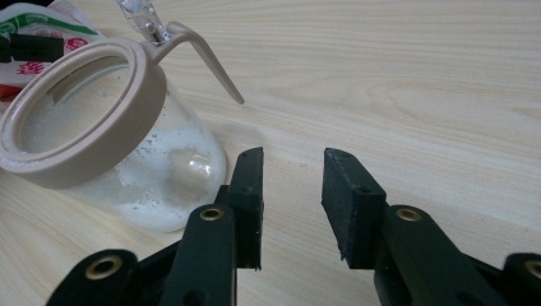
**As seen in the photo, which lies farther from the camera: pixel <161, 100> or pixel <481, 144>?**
pixel <481, 144>

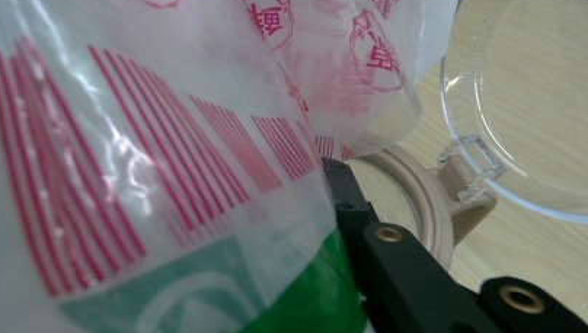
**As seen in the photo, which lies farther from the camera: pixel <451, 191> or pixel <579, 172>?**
pixel <579, 172>

